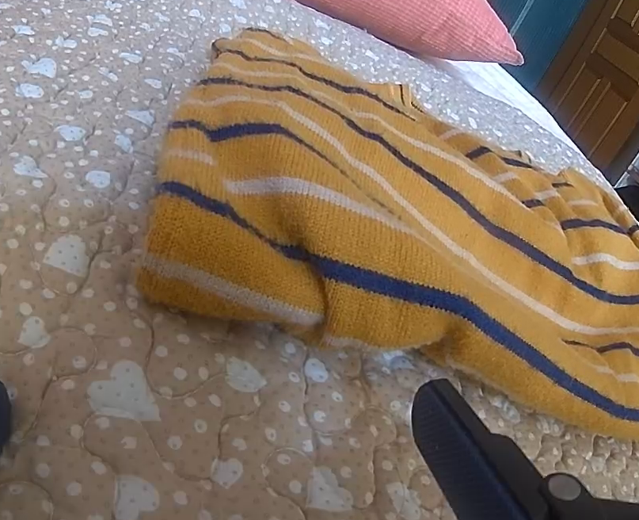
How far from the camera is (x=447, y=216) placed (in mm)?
195

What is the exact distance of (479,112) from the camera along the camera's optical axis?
51.0 cm

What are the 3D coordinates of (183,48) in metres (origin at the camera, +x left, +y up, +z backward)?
(0.086, 0.141, -0.294)

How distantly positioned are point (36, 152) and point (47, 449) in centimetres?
11.6

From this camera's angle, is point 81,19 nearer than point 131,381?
No

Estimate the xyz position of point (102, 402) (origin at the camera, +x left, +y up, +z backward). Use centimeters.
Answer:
(5.4, -3.8, -11.3)

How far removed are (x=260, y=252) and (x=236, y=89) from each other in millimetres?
81

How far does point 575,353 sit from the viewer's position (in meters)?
0.19

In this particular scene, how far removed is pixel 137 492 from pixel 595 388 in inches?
7.14

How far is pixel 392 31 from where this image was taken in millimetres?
561

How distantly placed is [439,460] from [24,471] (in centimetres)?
9.5

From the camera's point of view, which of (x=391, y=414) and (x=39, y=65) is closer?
(x=391, y=414)

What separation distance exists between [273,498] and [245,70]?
0.18 meters

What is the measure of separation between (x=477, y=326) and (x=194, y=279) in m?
0.09

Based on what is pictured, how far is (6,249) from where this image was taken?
4.97 inches

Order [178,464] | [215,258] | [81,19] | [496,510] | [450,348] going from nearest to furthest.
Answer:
[496,510] < [178,464] < [215,258] < [450,348] < [81,19]

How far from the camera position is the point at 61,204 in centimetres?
14.9

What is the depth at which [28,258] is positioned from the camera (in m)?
0.13

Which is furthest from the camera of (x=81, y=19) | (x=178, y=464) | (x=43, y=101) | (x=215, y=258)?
(x=81, y=19)

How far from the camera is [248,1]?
0.41m

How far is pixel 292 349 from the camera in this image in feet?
0.53

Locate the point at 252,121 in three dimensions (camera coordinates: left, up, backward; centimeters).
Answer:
(2.2, 4.8, -16.3)

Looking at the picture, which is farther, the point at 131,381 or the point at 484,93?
the point at 484,93
